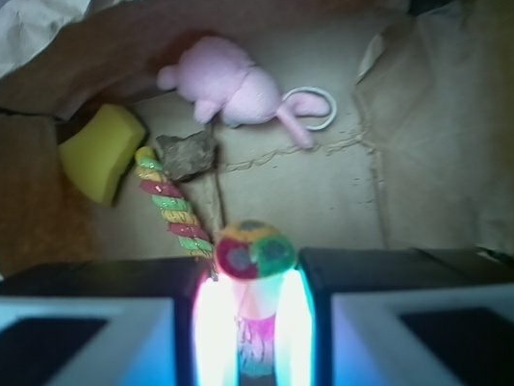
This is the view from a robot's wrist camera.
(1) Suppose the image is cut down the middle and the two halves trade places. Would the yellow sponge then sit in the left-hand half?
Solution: no
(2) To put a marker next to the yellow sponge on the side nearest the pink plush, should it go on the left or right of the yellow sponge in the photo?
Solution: right
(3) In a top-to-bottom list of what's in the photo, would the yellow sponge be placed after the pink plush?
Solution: yes
